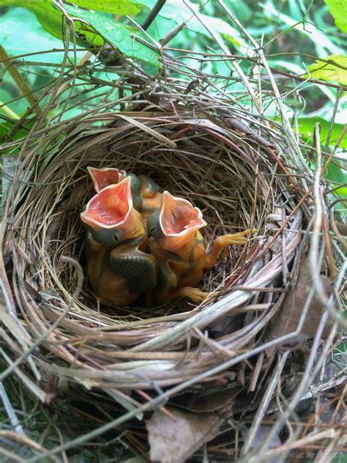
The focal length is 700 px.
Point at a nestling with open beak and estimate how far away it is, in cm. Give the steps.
Position in the image: (117, 246)
Edge pixels: (110, 186), (126, 303)
Apparent span = √((126 - 110)² + (303 - 186)²) = 118 px
Physical span ≈ 4.1 cm
Depth = focal length × physical span / apparent span = 700 × 4.1 / 118 = 24.3 cm
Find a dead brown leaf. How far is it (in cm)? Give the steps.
Position in the image: (296, 308)
Edge pixels: (270, 354), (308, 259)
Apparent span = √((308 - 270)² + (354 - 259)²) = 102 px
Physical span ≈ 2.8 cm
Depth = focal length × physical span / apparent span = 700 × 2.8 / 102 = 19.2 cm
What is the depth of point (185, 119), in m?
0.250
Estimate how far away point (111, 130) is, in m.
0.253
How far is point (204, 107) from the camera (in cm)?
24.3
